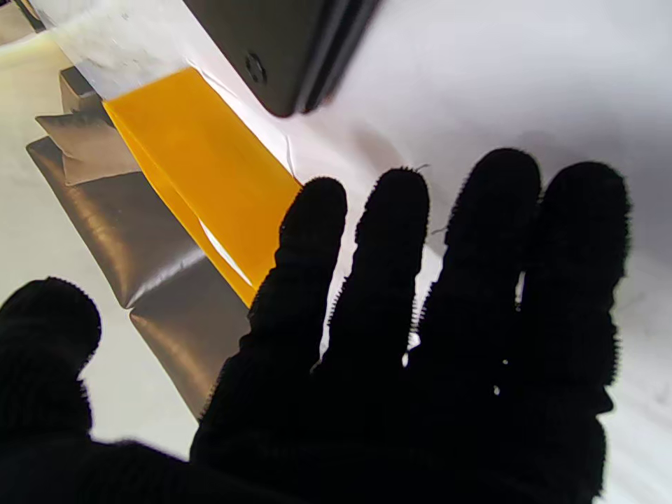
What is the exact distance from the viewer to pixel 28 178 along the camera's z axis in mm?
642

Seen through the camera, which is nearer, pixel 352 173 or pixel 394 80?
pixel 394 80

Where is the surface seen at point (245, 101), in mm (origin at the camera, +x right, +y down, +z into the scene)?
(-52, -86, 219)

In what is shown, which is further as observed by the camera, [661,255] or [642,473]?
[642,473]

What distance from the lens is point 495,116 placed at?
10.4cm

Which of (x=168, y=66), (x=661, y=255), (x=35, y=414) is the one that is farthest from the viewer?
(x=168, y=66)

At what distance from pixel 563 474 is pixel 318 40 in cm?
13.0

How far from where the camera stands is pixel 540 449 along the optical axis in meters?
0.082

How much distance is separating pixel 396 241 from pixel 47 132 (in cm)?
83.9

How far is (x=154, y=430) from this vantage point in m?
0.496

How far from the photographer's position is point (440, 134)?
0.122 metres

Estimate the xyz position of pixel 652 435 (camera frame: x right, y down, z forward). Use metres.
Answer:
(0.104, 0.061, 0.129)

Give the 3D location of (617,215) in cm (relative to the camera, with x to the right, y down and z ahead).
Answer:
(6.6, -0.8, 9.3)

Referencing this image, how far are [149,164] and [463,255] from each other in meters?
0.283

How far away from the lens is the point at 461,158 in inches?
4.79

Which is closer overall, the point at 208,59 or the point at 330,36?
the point at 330,36

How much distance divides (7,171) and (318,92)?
2.498 feet

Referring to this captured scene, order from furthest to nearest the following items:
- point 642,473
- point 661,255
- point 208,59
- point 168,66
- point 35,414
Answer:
point 168,66, point 208,59, point 642,473, point 661,255, point 35,414

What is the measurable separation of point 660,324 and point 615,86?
6.4 centimetres

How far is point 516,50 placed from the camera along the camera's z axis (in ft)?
0.295

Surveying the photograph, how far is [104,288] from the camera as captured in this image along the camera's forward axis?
1.879ft

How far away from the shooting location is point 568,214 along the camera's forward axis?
0.095 m

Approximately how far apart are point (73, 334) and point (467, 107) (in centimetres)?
11.8
